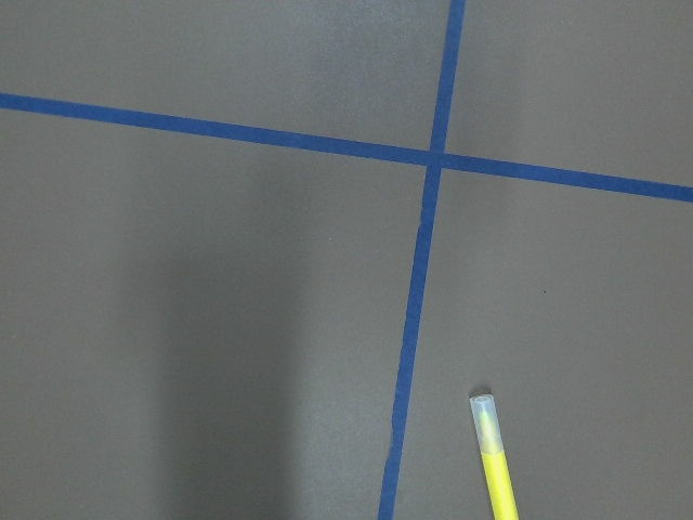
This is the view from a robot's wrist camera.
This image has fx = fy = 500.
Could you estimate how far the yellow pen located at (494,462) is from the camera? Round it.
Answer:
Around 0.34 m
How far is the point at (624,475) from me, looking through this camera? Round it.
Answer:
Around 0.34 m
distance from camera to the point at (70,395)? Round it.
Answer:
Around 0.34 m
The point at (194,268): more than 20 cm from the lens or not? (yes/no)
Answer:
Yes
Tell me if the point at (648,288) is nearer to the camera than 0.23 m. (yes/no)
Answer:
No
